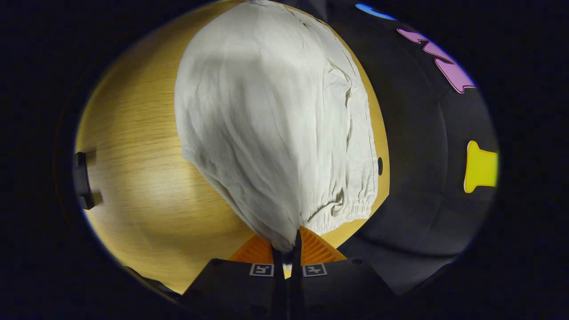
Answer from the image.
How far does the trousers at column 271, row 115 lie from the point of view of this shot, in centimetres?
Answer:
13 cm.
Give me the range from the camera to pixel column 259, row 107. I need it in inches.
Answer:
5 in.
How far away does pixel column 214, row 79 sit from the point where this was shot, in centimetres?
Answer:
10 cm.
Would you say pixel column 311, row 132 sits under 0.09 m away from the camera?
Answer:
No.
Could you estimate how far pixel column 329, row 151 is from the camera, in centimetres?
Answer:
17 cm.
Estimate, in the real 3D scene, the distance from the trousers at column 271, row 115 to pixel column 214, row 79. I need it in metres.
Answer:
0.07 m.
